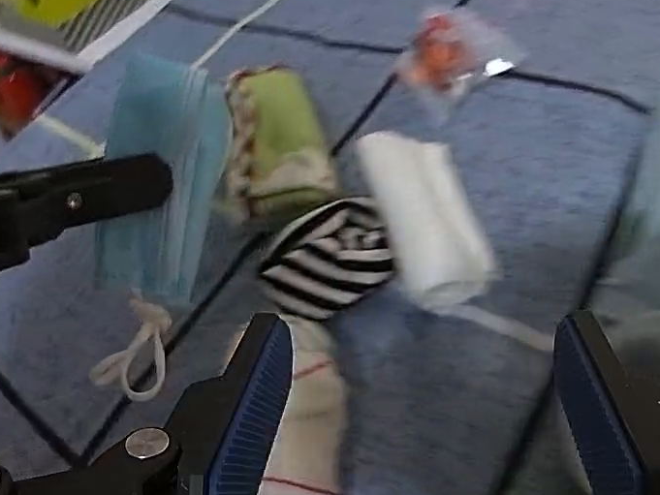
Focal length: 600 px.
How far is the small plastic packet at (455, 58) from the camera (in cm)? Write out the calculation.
Actual size ≈ 5.1 cm
Edges: (422, 22), (478, 83)
Size in pixels = √((478 − 422)² + (83 − 22)²) = 83 px
Depth = focal length × actual size ÷ size in pixels = 600 × 5.1 ÷ 83 = 36.9 cm
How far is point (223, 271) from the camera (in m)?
0.29
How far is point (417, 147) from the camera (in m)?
0.31
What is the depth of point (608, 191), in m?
0.29
